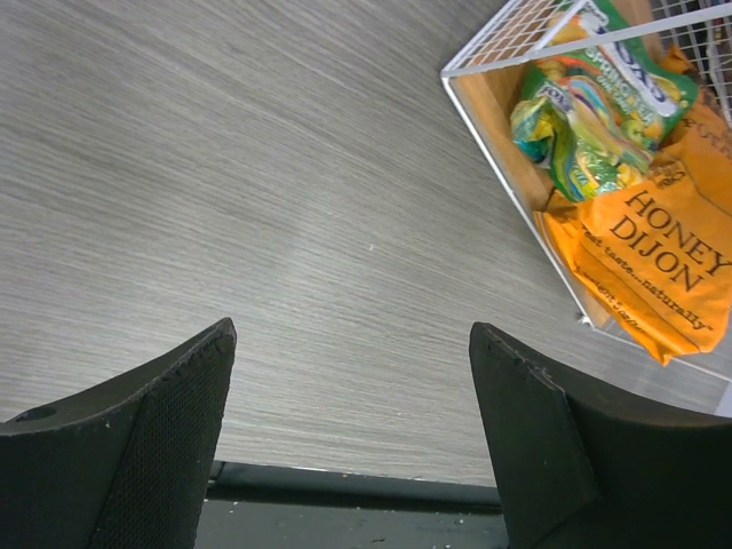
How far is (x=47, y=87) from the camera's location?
0.215 m

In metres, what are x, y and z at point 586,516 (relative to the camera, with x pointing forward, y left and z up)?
(0.076, -0.038, -0.041)

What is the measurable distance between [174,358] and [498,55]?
26.9cm

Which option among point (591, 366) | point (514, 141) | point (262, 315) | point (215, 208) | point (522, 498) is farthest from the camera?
point (591, 366)

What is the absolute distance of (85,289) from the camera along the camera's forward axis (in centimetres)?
24.4

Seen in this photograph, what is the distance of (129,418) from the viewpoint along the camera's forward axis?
77 mm

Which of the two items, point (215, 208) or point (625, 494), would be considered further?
point (215, 208)

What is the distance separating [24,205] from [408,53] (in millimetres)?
239

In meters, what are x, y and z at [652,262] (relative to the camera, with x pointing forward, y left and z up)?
(0.352, -0.226, 0.012)

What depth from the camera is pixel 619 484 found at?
6.6cm

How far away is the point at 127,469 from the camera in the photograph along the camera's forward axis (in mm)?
76

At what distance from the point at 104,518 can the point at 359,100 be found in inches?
10.49

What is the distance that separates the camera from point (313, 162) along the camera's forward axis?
0.283 meters

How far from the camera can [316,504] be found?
35.3 cm

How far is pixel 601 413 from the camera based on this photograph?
7.3 centimetres

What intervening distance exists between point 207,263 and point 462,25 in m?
0.233

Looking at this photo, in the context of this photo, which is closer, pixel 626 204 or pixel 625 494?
pixel 625 494

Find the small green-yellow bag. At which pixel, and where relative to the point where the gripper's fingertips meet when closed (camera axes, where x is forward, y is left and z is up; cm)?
[583,109], offset (14.0, -14.4, 12.7)

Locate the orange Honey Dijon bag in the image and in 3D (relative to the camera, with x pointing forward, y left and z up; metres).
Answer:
(652, 263), at (0.352, -0.226, 0.011)
